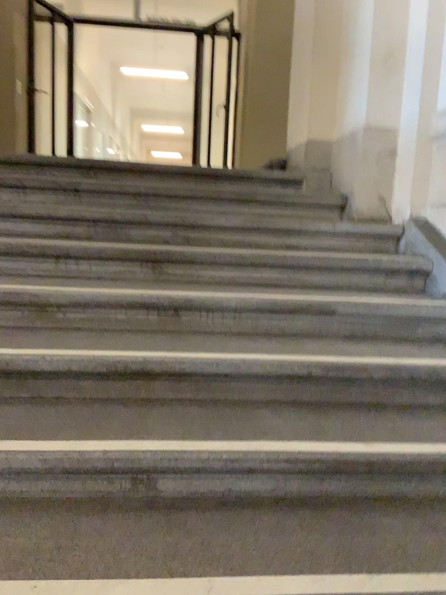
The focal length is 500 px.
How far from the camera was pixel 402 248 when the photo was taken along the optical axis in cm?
239

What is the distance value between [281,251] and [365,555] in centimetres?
145

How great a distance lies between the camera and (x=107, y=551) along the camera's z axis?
106 centimetres

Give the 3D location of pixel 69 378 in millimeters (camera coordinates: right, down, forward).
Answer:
(-471, 253, 1520)

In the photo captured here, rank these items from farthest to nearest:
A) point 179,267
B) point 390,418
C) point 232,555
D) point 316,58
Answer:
point 316,58, point 179,267, point 390,418, point 232,555

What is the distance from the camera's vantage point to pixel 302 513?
1.23 m

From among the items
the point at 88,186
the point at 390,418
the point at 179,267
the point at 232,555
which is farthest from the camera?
the point at 88,186

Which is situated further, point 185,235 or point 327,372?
point 185,235

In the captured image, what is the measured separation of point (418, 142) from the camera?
7.73 feet

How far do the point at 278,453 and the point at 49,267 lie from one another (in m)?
1.24

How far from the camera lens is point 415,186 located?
2.39 metres

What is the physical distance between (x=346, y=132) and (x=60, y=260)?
1.80 m

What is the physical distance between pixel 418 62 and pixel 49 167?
1.95 m

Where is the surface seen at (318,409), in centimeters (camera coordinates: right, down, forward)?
(29, 35, 153)

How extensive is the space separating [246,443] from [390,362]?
1.98 feet

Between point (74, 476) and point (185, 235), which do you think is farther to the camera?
point (185, 235)

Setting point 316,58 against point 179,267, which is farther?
point 316,58

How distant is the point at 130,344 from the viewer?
1.64 m

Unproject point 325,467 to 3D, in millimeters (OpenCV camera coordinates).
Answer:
(259, 438, 1272)

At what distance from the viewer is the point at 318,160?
10.1 feet

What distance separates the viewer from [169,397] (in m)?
1.54

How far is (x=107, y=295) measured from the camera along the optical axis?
1.83 meters

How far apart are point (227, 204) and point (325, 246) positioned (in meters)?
0.59
